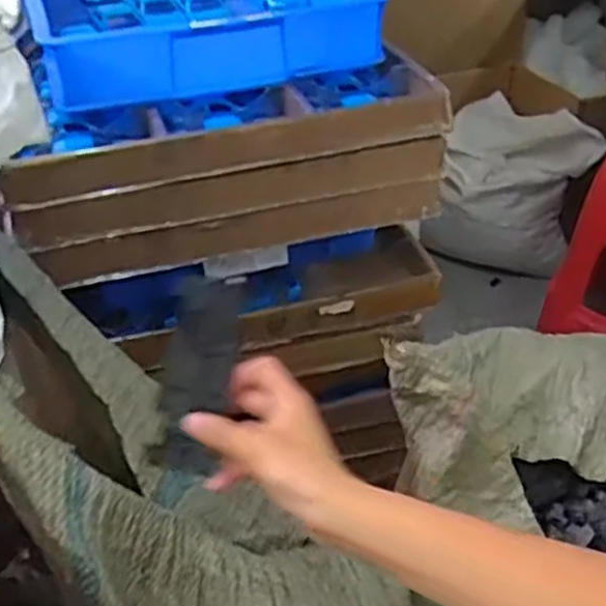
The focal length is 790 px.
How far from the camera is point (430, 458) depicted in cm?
69.3

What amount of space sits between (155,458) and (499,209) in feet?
4.616

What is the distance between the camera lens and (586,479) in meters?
0.720

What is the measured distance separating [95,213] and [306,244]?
0.245m

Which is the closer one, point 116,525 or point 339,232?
point 116,525

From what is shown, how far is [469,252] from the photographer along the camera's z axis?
72.22 inches

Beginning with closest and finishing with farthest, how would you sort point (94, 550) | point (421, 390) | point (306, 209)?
point (94, 550), point (421, 390), point (306, 209)

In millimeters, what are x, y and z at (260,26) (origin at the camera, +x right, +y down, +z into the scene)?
(-43, -278, 777)

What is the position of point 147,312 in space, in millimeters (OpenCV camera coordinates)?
(-177, 10, 903)

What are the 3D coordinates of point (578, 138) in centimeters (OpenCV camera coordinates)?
(62.9, -37.6, 176.2)

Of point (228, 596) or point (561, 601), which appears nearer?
point (561, 601)

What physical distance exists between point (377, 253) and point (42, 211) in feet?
1.383

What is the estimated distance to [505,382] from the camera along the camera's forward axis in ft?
2.444

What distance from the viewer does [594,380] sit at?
2.486ft

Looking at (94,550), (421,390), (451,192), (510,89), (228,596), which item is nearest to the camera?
(94,550)

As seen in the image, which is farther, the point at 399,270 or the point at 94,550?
the point at 399,270

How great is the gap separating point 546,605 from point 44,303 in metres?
0.389

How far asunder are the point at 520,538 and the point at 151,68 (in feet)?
1.874

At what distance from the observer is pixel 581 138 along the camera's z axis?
1.760 m

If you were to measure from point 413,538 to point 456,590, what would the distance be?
3.4 centimetres

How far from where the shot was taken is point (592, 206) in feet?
4.780

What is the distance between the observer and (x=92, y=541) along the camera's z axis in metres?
0.474

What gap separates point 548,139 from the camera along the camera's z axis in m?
1.794
